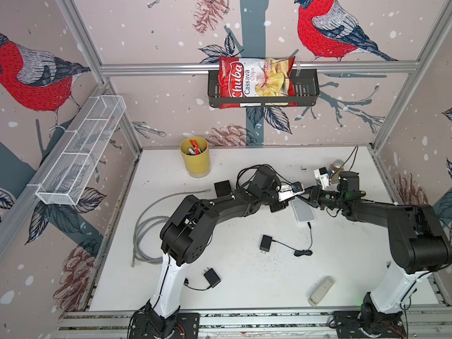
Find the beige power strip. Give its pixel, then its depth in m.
(325, 285), 0.790 m
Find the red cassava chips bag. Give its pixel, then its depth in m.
(238, 76), 0.887 m
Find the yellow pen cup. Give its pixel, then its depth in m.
(196, 155), 1.004 m
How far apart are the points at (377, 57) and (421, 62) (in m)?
0.153
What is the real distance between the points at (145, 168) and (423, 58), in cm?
120.7
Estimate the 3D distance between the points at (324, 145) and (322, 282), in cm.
68.4
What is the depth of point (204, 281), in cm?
82.9
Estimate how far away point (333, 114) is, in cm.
115.2
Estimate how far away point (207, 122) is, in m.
1.178
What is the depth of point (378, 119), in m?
1.165
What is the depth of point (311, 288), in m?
0.816
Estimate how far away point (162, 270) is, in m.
0.595
